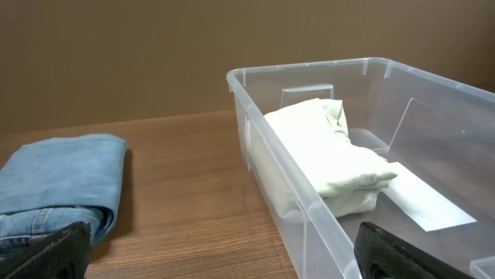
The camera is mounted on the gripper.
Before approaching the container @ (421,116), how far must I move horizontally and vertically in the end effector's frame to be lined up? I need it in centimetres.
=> Aligning the claw with the container @ (421,116) in the gripper's frame takes 28.2 centimetres to the right and 7.2 centimetres down.
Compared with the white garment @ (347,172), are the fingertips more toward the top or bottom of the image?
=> The fingertips are closer to the bottom edge than the white garment @ (347,172).
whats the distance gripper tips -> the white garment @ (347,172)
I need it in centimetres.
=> 23.1 centimetres.
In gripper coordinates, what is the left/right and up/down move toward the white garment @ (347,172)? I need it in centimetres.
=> Go 12.8 centimetres to the right and 8.7 centimetres down.
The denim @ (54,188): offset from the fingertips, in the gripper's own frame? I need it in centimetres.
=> The fingertips will meet the denim @ (54,188) after a gripper-frame move of 21.0 centimetres to the left, 12.9 centimetres down and 20.1 centimetres forward.
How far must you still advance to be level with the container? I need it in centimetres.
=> Approximately 29.8 centimetres.
